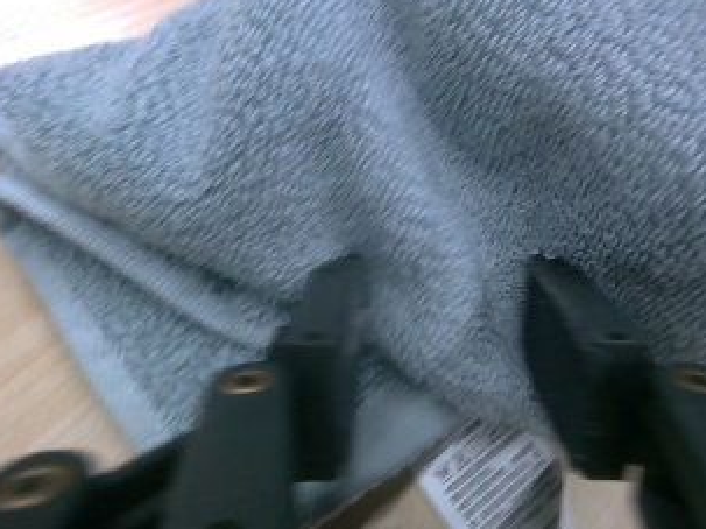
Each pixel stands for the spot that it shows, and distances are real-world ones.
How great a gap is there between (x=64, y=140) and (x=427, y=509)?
0.103 meters

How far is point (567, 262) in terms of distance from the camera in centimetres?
8.8

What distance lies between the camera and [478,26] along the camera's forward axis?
78 mm

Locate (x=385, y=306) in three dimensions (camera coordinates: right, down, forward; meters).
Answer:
(0.006, 0.008, 0.095)

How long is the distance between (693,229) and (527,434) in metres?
0.057

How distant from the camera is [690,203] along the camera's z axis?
0.235 ft

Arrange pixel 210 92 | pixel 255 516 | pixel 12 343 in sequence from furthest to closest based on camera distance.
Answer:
1. pixel 12 343
2. pixel 210 92
3. pixel 255 516

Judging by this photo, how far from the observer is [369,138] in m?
0.088

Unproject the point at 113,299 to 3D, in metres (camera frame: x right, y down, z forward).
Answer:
(-0.048, 0.007, 0.105)

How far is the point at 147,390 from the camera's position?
9.7 cm

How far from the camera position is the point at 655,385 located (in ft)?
0.207

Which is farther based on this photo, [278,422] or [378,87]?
[378,87]

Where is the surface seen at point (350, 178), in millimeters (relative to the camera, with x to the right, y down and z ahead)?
(0, -15, 91)

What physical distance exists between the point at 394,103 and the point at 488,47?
1.8 cm

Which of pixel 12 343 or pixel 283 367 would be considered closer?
pixel 283 367

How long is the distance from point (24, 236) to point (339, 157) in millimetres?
71

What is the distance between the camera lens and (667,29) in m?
0.073

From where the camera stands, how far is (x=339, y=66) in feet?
0.284

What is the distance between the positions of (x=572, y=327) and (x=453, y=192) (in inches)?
1.29

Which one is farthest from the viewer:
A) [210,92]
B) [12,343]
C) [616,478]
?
[12,343]

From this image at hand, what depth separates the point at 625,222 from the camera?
0.079 m

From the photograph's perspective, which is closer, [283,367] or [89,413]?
[283,367]
